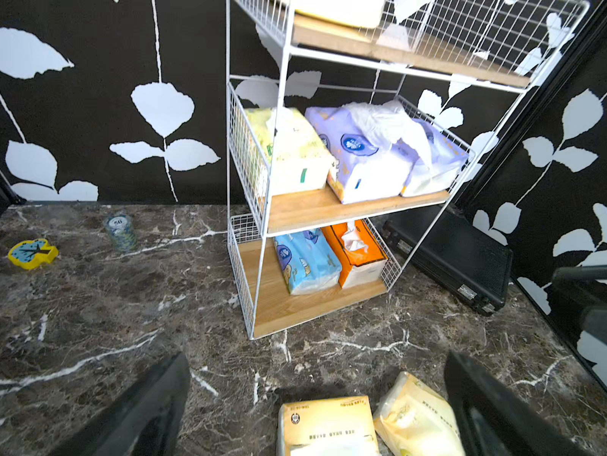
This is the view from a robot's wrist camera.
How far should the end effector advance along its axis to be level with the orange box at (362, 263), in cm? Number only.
34.4
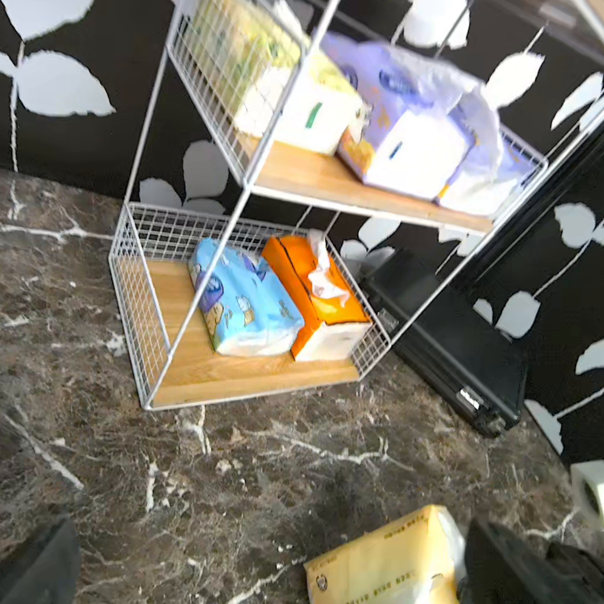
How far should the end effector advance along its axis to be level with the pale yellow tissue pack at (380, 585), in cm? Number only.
11.9
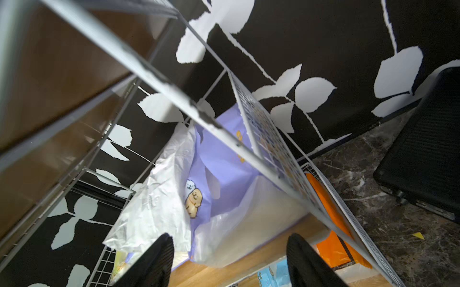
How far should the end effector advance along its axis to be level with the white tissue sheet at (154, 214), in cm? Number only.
3.0
